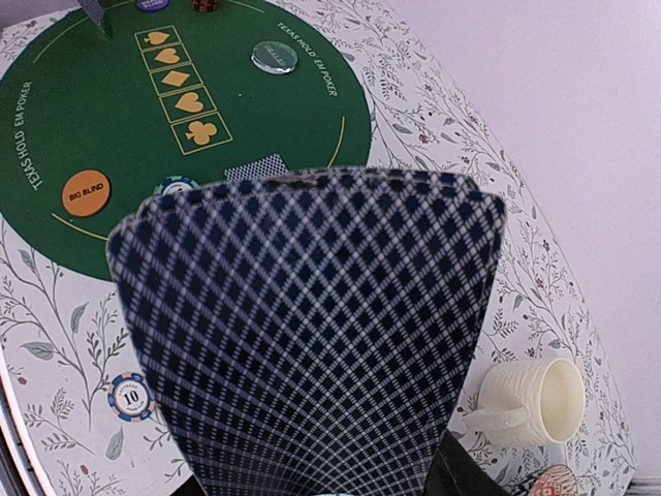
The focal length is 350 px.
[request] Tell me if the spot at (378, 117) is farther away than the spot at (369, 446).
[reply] Yes.
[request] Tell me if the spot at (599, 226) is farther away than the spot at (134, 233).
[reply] Yes.
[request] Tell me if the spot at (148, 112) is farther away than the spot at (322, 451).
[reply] Yes.
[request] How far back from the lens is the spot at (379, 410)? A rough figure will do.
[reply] 6 centimeters.
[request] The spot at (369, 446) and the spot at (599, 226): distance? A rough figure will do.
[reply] 54 centimeters.
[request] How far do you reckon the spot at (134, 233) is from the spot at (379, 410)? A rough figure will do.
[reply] 5 centimeters.
